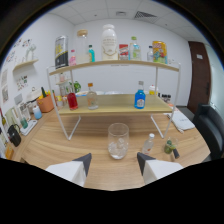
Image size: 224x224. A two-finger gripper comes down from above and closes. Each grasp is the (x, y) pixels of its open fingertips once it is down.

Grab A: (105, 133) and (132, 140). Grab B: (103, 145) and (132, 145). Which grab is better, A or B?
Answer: A

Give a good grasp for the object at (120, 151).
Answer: [[105, 136], [131, 136]]

